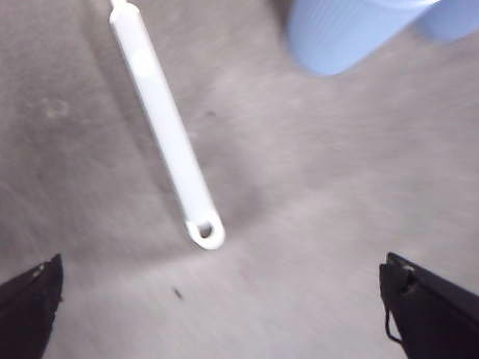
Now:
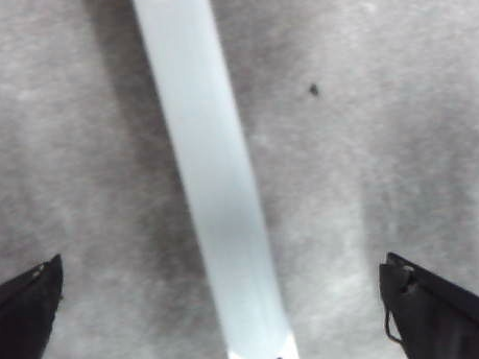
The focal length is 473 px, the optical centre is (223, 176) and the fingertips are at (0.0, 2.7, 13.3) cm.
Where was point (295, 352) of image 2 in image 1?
[219, 219]
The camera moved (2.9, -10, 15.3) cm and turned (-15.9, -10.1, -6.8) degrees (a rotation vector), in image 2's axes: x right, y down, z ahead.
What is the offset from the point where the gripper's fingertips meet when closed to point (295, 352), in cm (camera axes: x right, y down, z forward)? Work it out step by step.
Same point in image 1: (219, 219)
Lens distortion: small
Without the rotation = (219, 219) rotated by (15.9, 10.1, 6.8) degrees = (307, 91)
Disparity in y = 91 - 352 = -261 px
Pixels from centre = 91 - 176 = -85 px
Depth = (focal length · move down - pixels from centre · move ahead) / disparity = (473 · (-10) - (-85) · 15.3) / (-261) = (-4730 - (-1300.5)) / (-261) = -3429.5 / (-261) = 13.1 cm
Right of the camera = (x - centre x) · depth / focal length = (295 - 223) · 13.1 / 473 = 2.0 cm
Down from the camera = (y - centre y) · depth / focal length = (352 - 176) · 13.1 / 473 = 4.9 cm
Offset = (right, down, depth) - fingertips = (2.0, 4.9, 13.1) - (0.0, 2.7, 13.3) = (2.0, 2.2, -0.2) cm
If I closed now, would that point be between the fingertips? no
